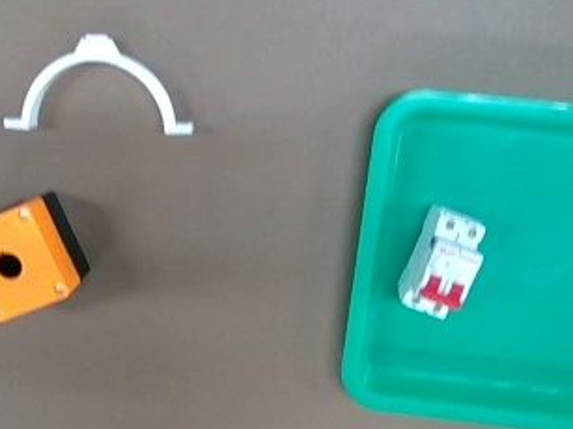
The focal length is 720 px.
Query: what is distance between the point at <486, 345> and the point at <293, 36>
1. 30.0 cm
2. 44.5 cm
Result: 1
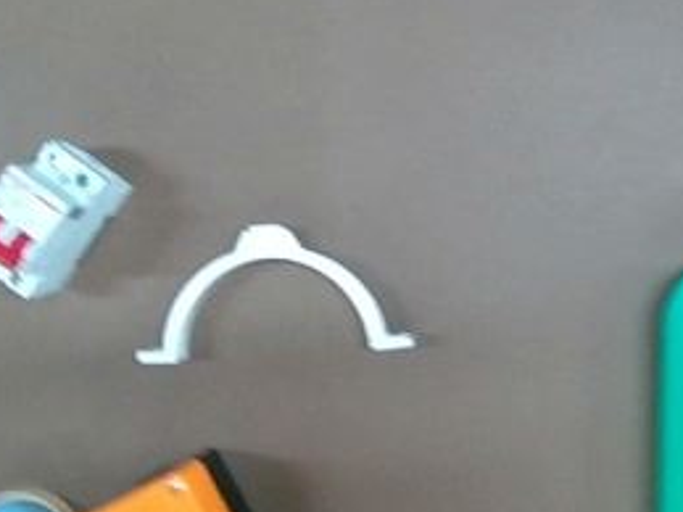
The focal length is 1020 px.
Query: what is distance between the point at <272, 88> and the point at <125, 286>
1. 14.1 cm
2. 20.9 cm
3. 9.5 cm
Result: 1
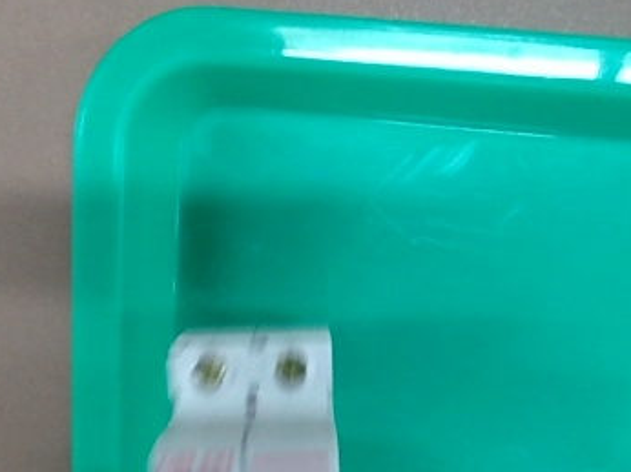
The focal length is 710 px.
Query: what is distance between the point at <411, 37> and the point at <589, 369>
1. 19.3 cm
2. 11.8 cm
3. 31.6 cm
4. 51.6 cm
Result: 2
